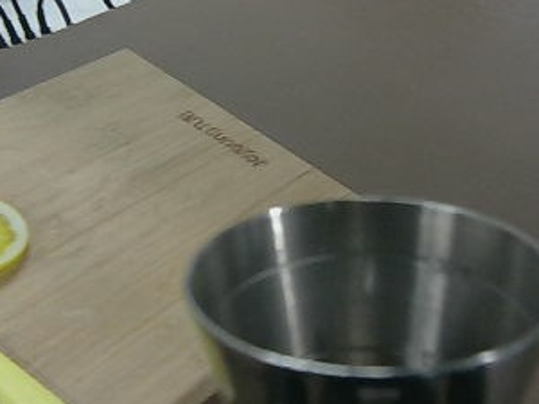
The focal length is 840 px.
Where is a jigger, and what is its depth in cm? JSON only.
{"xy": [376, 331], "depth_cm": 16.8}
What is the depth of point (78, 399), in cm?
35.7
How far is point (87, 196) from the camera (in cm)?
46.0
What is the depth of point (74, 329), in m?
0.39
